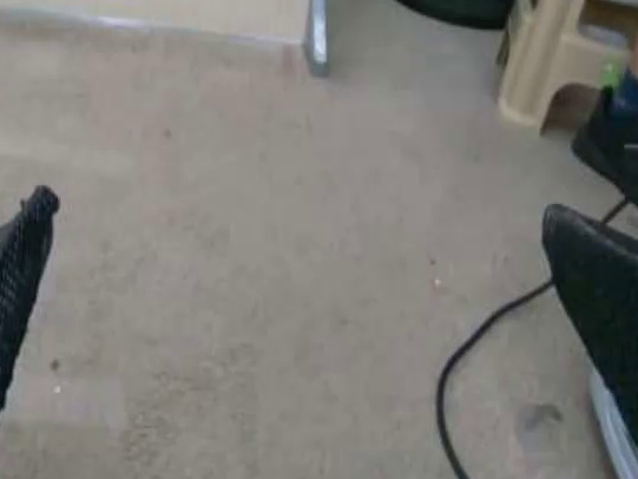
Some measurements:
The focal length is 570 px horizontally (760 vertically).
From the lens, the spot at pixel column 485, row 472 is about 59.2 cm away.
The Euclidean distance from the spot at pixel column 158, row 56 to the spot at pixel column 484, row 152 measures 66.4 cm.
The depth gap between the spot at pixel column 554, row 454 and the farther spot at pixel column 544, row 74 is 56.9 cm.
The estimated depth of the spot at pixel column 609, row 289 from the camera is 12.9 cm.
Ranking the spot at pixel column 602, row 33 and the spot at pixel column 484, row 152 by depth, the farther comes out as the spot at pixel column 602, row 33.
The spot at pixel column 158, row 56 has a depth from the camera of 117.2 cm.
